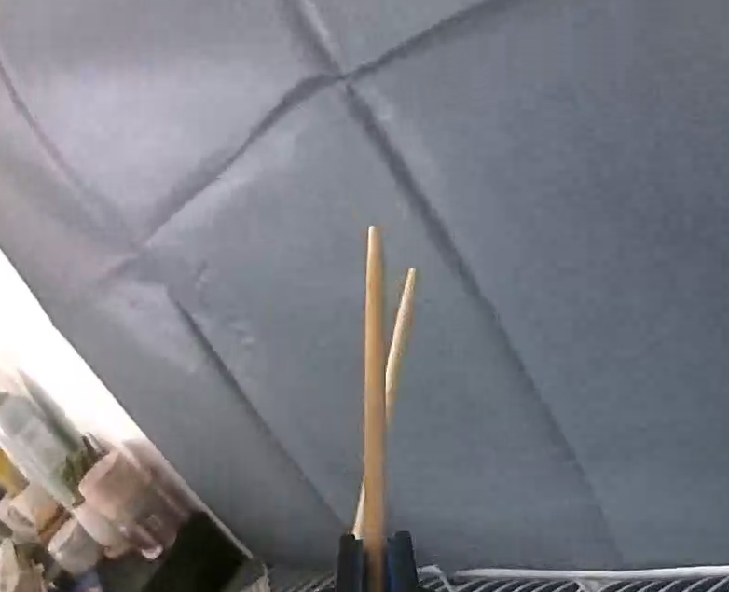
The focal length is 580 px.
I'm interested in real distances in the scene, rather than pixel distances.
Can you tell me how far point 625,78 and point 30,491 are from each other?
768mm

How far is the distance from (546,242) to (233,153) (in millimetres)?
149

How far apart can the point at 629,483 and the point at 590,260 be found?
0.128 m

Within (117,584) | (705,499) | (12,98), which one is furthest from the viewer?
(117,584)

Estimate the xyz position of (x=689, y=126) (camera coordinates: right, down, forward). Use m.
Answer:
(0.107, -0.062, 0.165)

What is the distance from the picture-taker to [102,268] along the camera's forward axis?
1.230 feet

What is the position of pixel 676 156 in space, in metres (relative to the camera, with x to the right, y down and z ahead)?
(0.105, -0.053, 0.173)

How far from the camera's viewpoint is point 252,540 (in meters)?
0.514

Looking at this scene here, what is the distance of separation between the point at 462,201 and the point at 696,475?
0.565ft

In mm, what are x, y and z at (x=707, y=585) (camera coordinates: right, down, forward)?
(202, 157, 257)

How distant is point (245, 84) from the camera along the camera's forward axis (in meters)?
0.241

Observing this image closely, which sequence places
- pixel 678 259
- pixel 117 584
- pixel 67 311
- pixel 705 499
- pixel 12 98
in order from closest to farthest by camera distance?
1. pixel 678 259
2. pixel 705 499
3. pixel 12 98
4. pixel 67 311
5. pixel 117 584

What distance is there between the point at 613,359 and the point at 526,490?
0.109 m

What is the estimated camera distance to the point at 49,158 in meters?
0.336

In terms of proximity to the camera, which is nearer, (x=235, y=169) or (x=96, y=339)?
(x=235, y=169)

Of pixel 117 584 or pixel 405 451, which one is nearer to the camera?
pixel 405 451

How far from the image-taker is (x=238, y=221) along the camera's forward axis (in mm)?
289

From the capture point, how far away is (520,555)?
335 millimetres

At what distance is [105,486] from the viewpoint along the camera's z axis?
0.490 meters

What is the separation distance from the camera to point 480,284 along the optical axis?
0.241 m

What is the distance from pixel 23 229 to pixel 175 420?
0.206 meters

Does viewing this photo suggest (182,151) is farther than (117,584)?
No

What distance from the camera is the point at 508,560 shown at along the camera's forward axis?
13.57 inches
